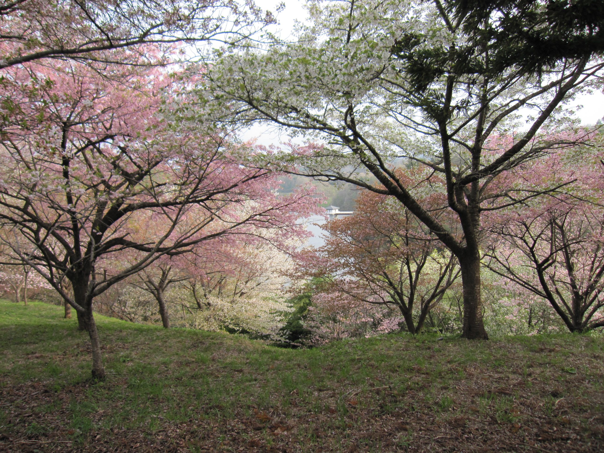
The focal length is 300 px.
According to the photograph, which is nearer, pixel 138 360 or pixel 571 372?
pixel 571 372

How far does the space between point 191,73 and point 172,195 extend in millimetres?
5240

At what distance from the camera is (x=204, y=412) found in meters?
3.37

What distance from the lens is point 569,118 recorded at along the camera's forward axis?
18.4 ft

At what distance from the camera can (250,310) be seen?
1418cm

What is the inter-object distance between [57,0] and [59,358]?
566 centimetres

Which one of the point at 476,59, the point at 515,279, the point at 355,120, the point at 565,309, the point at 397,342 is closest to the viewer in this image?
the point at 476,59

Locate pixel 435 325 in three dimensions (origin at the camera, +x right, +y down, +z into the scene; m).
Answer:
(6.01, 4.44, 13.48)

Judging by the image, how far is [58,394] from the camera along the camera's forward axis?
3820mm

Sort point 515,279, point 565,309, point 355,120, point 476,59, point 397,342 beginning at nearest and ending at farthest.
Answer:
point 476,59, point 355,120, point 397,342, point 515,279, point 565,309

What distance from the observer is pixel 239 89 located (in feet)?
13.5

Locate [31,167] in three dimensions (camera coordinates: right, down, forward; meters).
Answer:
(-4.41, -0.96, 4.88)

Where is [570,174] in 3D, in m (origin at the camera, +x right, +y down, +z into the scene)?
(6.11, -1.19, 6.80)

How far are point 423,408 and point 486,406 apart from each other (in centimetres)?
59

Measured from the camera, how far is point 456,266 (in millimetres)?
12430

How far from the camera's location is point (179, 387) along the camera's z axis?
412 cm

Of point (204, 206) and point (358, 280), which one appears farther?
point (358, 280)

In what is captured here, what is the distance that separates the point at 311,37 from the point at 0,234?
5.70m

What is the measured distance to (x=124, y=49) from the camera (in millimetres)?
4223

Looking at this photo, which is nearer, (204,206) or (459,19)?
(459,19)

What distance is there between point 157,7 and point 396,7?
310 cm

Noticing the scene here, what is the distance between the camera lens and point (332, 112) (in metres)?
4.70

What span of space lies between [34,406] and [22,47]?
482 centimetres
